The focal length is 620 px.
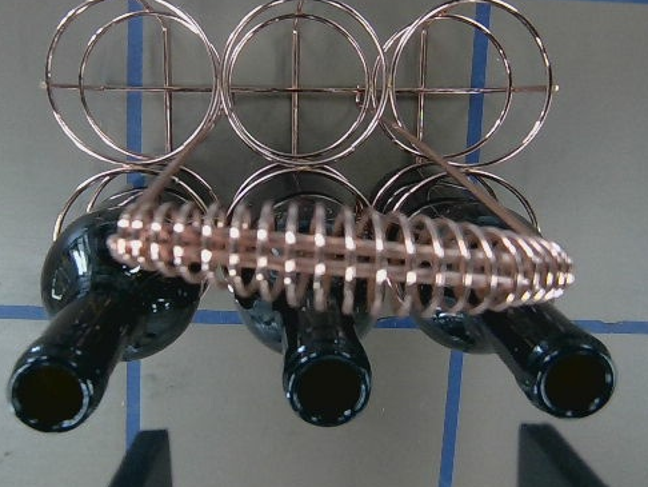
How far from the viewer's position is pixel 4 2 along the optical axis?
389mm

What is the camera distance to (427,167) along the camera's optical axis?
0.41 metres

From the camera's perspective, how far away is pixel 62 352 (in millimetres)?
183

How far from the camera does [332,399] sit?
0.629 feet

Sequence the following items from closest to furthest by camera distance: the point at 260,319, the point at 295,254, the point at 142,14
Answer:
the point at 295,254 < the point at 260,319 < the point at 142,14

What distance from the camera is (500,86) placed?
42.5cm

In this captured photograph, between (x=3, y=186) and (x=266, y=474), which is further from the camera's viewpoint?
(x=266, y=474)

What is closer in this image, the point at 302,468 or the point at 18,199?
the point at 18,199

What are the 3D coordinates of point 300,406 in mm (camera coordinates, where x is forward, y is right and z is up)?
(192, -7, -50)

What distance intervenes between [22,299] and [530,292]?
39.9 cm

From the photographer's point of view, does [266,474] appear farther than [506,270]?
Yes

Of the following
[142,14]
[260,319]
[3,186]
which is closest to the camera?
[260,319]

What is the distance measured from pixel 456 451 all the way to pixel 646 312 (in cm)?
17.5

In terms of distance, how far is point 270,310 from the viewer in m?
0.27

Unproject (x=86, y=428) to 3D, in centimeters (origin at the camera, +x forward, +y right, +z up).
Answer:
(45.3, -17.5, -13.6)

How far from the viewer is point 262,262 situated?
114 millimetres

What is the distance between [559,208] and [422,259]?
1.189 feet

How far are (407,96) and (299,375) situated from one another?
0.28 m

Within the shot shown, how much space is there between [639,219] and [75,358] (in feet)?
1.34

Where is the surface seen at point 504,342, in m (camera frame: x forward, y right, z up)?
(0.227, 0.065, -0.035)

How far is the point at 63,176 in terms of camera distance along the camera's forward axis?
41.5cm

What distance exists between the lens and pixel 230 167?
1.384 ft

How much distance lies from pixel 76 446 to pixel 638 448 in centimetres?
42.6
